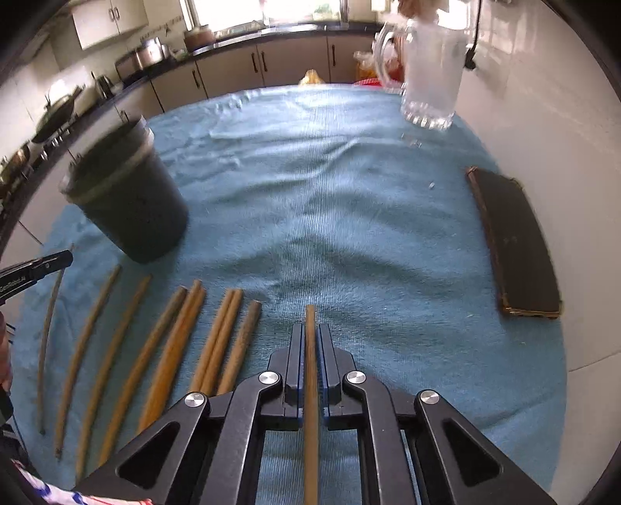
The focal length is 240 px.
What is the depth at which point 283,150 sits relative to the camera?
229 millimetres

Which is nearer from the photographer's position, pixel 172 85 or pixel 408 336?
pixel 408 336

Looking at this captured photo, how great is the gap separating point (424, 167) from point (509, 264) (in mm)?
125

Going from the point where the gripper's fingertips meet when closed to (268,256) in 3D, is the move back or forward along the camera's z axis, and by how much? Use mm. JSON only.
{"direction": "forward", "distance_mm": 36}

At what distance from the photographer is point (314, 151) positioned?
22.3cm

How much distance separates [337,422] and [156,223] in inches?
6.91

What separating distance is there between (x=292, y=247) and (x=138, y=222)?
118mm

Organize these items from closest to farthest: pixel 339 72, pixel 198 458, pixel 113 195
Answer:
1. pixel 198 458
2. pixel 113 195
3. pixel 339 72

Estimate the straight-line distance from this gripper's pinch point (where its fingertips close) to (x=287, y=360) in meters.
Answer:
0.042

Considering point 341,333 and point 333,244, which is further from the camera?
point 333,244

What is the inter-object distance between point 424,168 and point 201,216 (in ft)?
0.714

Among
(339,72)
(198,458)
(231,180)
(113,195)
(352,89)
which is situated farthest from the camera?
(339,72)

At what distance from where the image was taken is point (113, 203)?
0.115 metres

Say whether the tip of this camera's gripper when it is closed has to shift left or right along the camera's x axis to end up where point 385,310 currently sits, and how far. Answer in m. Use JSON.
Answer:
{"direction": "right", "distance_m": 0.048}

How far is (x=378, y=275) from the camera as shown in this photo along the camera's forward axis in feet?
0.498

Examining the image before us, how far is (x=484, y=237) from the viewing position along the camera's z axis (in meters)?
0.158

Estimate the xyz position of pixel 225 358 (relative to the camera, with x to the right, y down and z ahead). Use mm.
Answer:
(-49, 55, 133)

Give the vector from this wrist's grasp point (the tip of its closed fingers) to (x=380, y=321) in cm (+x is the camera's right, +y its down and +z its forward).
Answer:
(4.4, -0.4, 0.7)

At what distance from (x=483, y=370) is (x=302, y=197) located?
189 millimetres

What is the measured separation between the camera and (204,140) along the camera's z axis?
267 millimetres

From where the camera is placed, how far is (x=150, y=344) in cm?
13.6

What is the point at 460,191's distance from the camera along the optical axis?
0.606ft

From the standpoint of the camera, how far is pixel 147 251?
16.4 cm

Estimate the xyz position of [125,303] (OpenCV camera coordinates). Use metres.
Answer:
(-0.153, 0.030, 0.157)

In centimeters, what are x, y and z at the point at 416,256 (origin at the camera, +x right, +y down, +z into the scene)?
(7.8, -0.8, 15.6)

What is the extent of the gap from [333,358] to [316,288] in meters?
0.069

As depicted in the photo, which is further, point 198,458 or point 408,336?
point 408,336
